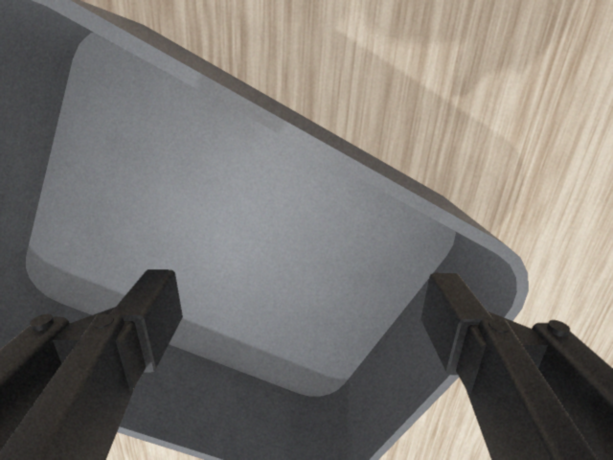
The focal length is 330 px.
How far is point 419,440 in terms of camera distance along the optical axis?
0.340 meters

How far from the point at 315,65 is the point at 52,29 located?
137 mm

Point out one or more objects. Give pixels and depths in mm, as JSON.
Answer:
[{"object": "bin", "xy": [236, 237], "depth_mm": 243}]

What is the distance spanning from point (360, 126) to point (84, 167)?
18.5 cm

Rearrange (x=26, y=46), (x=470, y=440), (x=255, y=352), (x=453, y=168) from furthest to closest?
(x=470, y=440) → (x=255, y=352) → (x=453, y=168) → (x=26, y=46)

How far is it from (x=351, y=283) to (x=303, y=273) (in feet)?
0.129

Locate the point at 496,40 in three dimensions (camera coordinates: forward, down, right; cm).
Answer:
(19.7, -11.3, 11.3)

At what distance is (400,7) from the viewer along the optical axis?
190 mm

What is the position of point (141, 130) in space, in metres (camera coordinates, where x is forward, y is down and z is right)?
(0.212, -0.064, -0.106)

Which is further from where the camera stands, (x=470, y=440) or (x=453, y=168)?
(x=470, y=440)

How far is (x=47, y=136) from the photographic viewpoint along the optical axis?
0.206 metres

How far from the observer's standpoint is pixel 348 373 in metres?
0.297

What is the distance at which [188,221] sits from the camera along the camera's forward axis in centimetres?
23.7

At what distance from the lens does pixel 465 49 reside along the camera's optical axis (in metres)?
0.198

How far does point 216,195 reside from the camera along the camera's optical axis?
0.230 metres

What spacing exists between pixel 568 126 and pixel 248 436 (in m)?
0.312

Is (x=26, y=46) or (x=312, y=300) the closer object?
(x=26, y=46)

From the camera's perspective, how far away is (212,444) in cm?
23.1
